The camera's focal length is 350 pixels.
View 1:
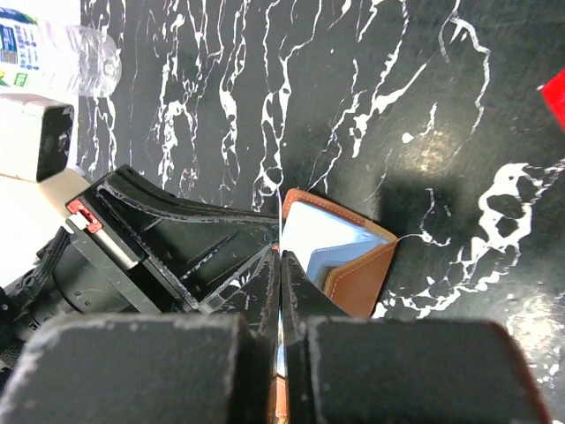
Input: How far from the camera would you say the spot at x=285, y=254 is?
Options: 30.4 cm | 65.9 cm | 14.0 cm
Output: 14.0 cm
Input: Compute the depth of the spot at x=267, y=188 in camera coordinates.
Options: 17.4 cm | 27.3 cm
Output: 27.3 cm
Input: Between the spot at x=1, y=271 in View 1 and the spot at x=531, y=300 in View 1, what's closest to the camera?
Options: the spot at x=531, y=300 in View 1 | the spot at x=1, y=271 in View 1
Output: the spot at x=531, y=300 in View 1
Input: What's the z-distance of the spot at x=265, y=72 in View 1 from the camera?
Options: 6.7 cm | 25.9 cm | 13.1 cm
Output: 25.9 cm
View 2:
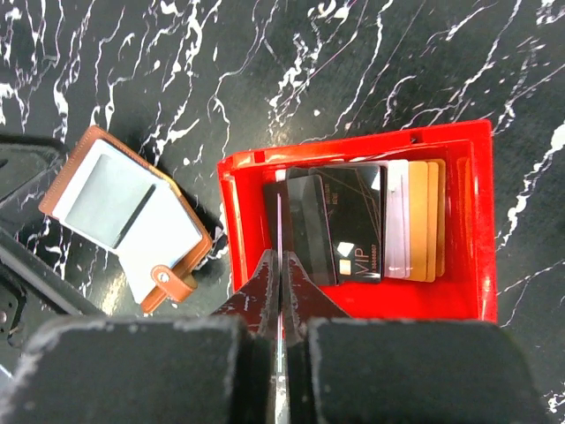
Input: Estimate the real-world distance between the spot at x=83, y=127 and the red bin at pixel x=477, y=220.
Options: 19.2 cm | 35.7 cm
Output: 35.7 cm
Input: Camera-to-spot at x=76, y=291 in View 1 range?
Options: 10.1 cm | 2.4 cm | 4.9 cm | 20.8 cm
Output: 20.8 cm
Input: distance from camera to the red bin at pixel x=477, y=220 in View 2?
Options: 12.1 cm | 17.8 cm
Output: 17.8 cm
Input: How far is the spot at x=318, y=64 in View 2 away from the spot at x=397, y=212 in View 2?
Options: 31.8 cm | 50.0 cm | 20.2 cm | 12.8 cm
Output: 12.8 cm
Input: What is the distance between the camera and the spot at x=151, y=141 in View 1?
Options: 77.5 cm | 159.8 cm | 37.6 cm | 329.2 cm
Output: 37.6 cm
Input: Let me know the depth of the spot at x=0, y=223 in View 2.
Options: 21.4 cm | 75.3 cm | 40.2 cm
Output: 40.2 cm
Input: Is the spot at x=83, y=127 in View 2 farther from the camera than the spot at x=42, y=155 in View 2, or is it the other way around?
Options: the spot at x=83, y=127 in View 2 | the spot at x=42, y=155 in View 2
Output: the spot at x=83, y=127 in View 2
